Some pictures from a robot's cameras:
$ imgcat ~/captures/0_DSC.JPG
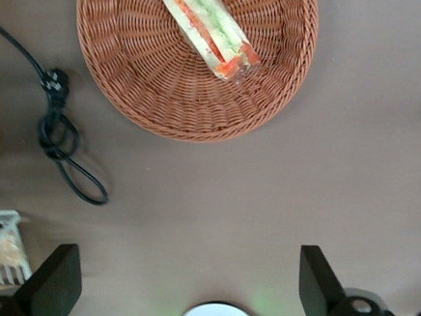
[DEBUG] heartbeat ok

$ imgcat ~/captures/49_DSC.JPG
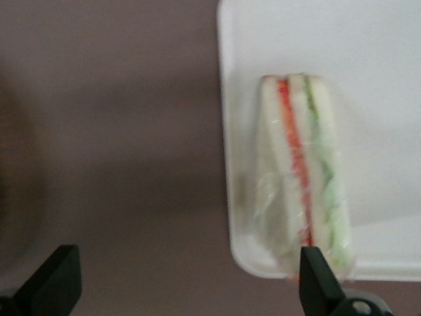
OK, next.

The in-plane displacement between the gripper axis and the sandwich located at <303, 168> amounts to 7.0 cm right and 1.0 cm up.
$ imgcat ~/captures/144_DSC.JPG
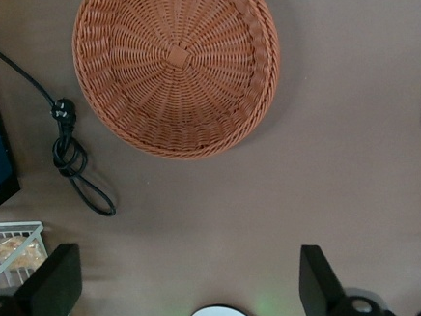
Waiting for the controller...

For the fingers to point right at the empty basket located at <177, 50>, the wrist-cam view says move up.
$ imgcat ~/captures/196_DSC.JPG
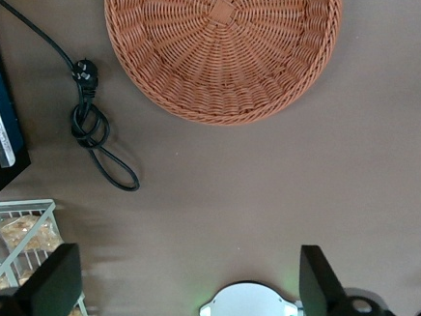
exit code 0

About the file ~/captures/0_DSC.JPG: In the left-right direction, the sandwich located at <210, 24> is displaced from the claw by 0.2 cm right.
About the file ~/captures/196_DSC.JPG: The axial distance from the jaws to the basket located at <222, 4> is 35.9 cm.
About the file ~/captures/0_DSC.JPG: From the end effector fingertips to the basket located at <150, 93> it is 38.4 cm.
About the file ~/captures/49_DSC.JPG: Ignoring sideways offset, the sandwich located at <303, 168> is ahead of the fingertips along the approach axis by 10.0 cm.
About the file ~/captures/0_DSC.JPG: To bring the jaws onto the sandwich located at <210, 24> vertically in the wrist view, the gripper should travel 12.5 cm up.
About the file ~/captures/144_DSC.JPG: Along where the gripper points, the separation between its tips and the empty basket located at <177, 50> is 40.3 cm.
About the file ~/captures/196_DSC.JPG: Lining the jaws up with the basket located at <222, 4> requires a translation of 1.6 cm right and 16.1 cm up.
